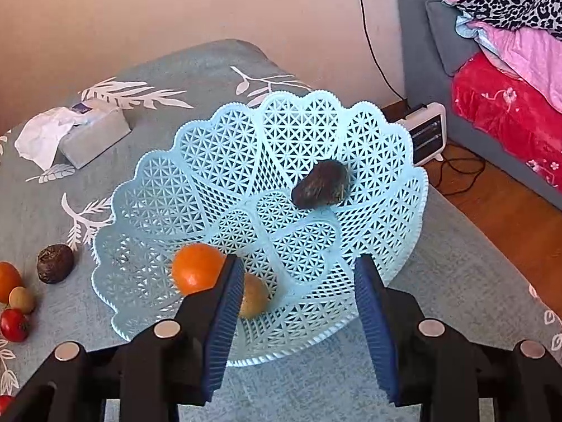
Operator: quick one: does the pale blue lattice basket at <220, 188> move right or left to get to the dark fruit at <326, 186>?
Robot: right
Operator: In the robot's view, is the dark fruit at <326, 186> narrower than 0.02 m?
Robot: nope
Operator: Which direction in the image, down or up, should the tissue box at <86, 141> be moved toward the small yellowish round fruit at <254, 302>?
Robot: down
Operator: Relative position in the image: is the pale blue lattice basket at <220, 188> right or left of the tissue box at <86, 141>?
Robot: right
